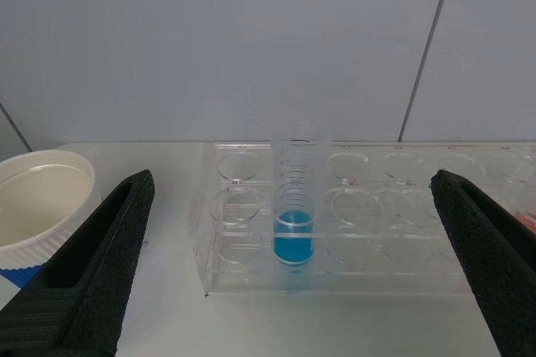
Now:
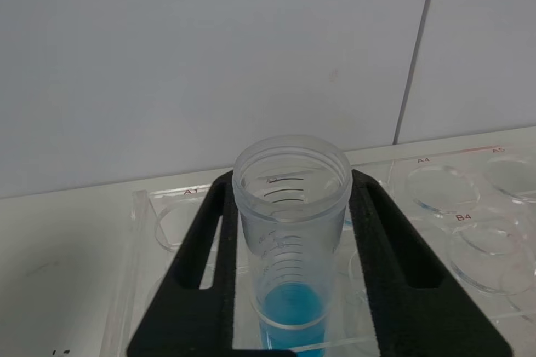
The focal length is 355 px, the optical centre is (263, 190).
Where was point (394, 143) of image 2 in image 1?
[399, 140]
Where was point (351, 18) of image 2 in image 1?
[371, 42]
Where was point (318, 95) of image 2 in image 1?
[341, 95]
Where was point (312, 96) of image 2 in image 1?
[337, 95]
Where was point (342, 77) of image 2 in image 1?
[361, 84]
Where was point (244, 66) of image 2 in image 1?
[289, 67]
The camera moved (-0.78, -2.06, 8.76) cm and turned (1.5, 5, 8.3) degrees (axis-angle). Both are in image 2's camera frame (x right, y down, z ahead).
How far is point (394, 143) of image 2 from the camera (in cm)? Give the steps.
Match in image 1: (399, 140)
Lens distortion: small
Corrected for the turn = (399, 140) rotated by (-1.5, -5, -8.3) degrees = (357, 134)
Disparity in x = 357 − 394 = -37 px
Pixels from centre = 357 − 263 = 94 px
Depth = (focal length × move right − pixels from centre × move ahead) / disparity = (355 × (-0.78) − 94 × 8.76) / (-37) = (-276.9 − 823.44) / (-37) = -1100.34 / (-37) = 29.7 cm
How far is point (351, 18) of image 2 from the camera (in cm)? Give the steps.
Match in image 1: (371, 42)
Lens distortion: small
Corrected for the turn = (371, 42) rotated by (-1.5, -5, -8.3) degrees = (316, 44)
Disparity in x = 316 − 351 = -35 px
Pixels from centre = 316 − 263 = 53 px
Depth = (focal length × move right − pixels from centre × move ahead) / disparity = (355 × (-0.78) − 53 × 8.76) / (-35) = (-276.9 − 464.28) / (-35) = -741.18 / (-35) = 21.2 cm
